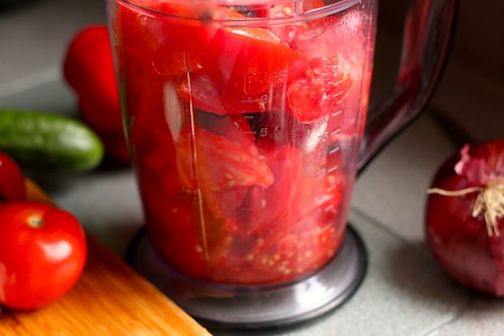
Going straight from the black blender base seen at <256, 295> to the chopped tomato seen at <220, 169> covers 8.3 centimeters.
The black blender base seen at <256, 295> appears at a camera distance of 66.5 centimeters.
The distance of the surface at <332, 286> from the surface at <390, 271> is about 4.1 centimeters.
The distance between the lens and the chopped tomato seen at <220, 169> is 62.0 centimeters.
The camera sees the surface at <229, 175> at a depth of 61.9 centimeters.
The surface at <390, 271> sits 70.2 centimeters from the camera.
